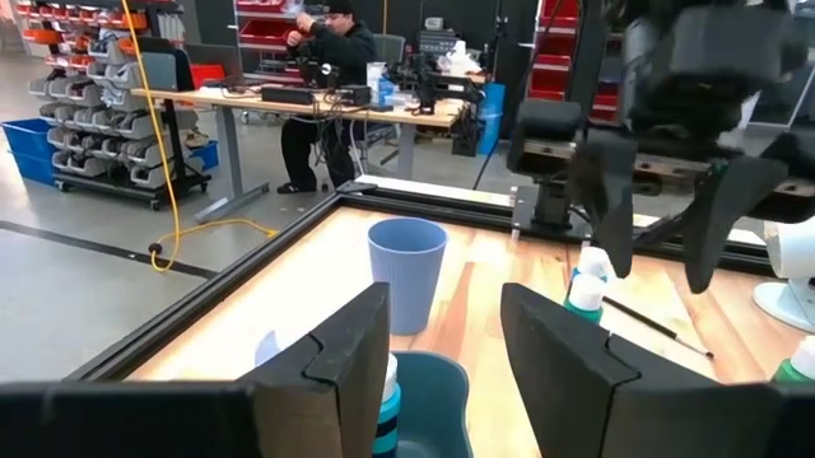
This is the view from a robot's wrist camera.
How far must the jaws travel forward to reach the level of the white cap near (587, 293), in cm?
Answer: 22.0 cm.
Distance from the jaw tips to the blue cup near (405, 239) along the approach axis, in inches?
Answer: 12.4 in.
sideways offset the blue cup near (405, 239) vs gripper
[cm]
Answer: Left: 1.7 cm.
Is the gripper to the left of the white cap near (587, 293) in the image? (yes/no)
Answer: Yes.
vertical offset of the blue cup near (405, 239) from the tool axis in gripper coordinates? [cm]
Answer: Down: 10.3 cm.
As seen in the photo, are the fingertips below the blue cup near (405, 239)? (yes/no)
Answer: Yes.
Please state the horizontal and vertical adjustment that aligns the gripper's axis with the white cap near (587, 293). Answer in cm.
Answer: Right: 14.2 cm / down: 11.5 cm.
